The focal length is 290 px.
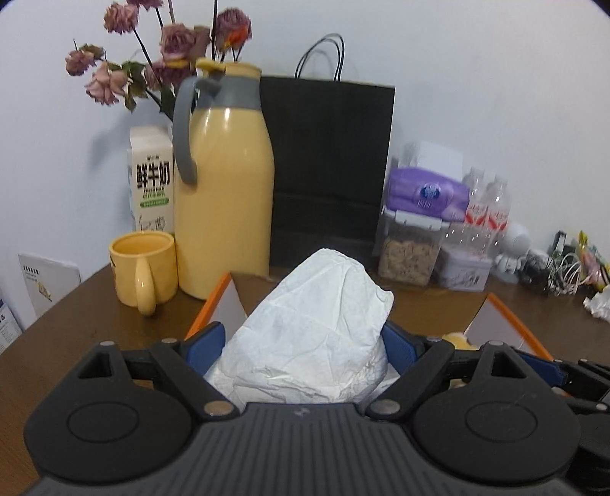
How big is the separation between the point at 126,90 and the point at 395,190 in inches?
18.75

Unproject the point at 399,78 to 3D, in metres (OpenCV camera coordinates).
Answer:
(0.191, -0.349, 0.463)

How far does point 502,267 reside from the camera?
54.5 centimetres

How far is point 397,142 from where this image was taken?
1.685 ft

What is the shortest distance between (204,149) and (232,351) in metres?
0.260

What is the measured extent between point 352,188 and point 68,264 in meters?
0.875

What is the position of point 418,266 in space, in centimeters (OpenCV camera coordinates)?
(19.9, 1.9, 46.2)

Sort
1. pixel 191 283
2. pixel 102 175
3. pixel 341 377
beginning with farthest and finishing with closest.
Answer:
pixel 102 175, pixel 191 283, pixel 341 377

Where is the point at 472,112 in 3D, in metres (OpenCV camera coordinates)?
(0.360, -0.301, 0.469)

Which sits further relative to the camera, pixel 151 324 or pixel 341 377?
pixel 151 324

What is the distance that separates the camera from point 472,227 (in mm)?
514

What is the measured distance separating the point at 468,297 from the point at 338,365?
27.6 cm

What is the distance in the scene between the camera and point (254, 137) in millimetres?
329

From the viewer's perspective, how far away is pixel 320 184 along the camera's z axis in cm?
45.4

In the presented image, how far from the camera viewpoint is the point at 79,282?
69.9 centimetres

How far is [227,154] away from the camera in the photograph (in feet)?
1.013

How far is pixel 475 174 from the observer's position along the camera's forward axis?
1.635 feet

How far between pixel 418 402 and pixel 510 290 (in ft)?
1.953

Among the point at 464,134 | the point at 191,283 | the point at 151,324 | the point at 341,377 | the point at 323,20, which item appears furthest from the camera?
the point at 464,134

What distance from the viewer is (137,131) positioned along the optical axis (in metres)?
0.383

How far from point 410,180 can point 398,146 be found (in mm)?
135

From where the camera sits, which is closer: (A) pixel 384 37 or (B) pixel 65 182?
(A) pixel 384 37

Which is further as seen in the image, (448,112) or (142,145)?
(448,112)
